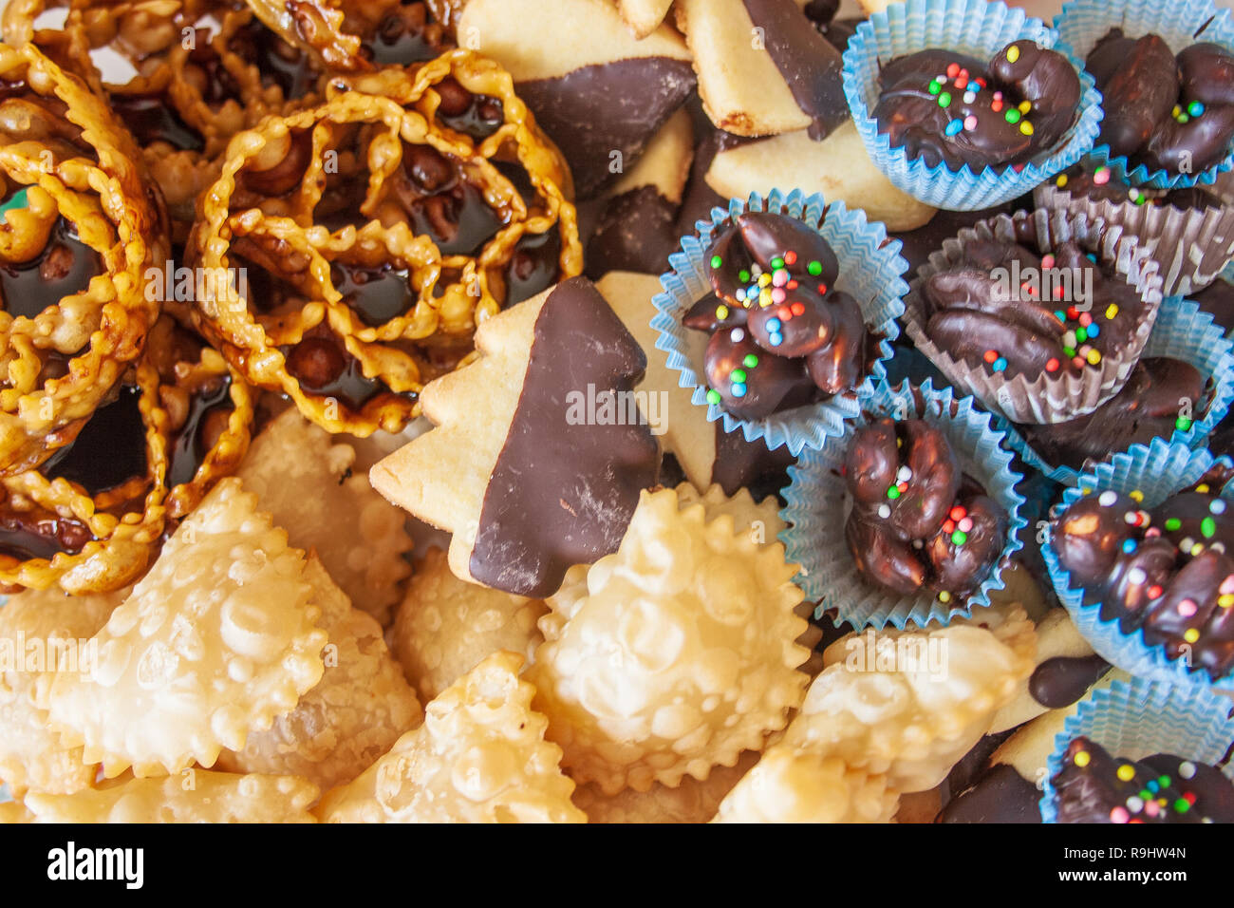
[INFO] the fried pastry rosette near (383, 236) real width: 0.069 meters
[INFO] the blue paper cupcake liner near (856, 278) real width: 0.044 meters
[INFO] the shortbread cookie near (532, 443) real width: 0.054 meters
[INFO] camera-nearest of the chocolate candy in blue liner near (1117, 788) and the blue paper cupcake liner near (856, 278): the chocolate candy in blue liner
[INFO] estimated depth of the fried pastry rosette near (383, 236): 0.248 meters
